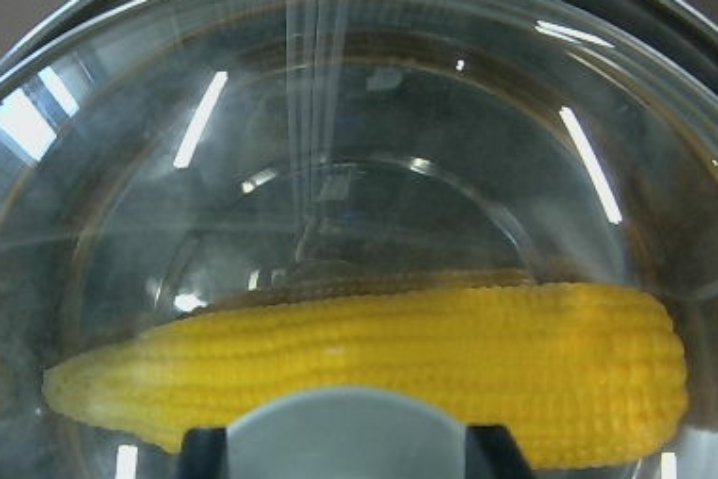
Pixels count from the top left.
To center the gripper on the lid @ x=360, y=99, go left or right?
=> right
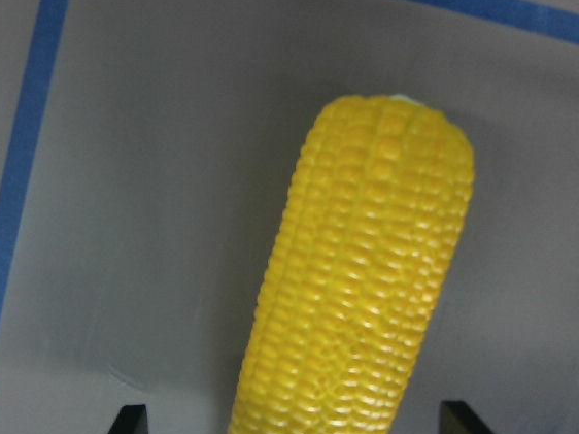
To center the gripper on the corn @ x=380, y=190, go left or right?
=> right
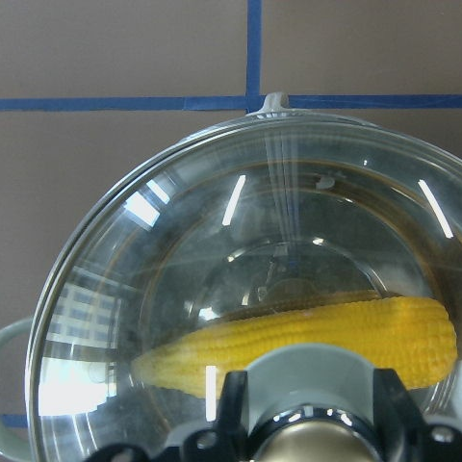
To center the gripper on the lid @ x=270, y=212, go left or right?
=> left
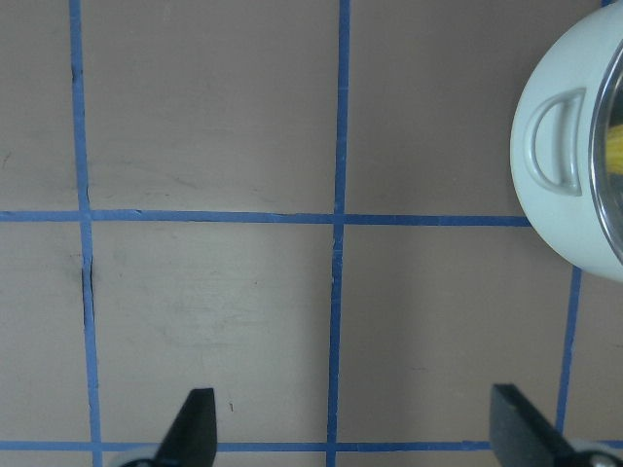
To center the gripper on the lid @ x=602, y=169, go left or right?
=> right
